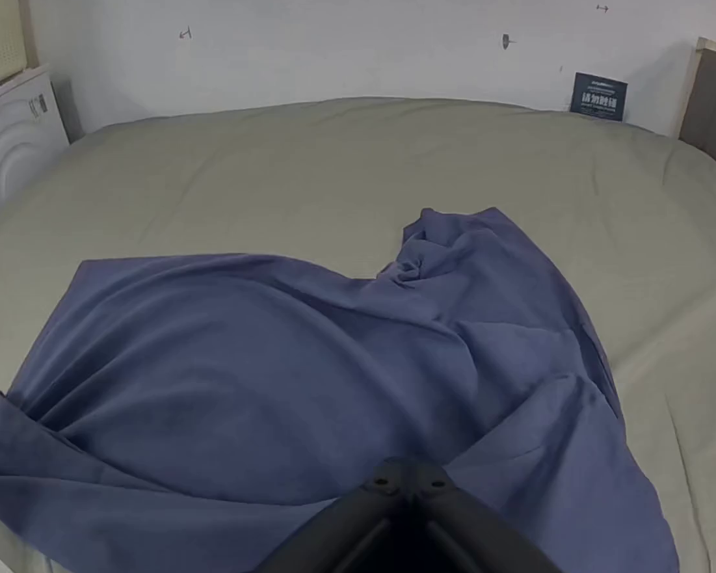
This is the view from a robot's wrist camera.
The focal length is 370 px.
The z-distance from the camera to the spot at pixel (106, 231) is 512 mm.
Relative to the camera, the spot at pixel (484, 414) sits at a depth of 240 mm.
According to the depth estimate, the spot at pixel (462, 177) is 526 mm from the camera.
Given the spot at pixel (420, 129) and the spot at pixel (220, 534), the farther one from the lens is the spot at pixel (420, 129).
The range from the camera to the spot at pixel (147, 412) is 260 mm.
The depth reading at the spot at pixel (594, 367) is 251 mm.
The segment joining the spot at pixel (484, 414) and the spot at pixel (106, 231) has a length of 593 mm.
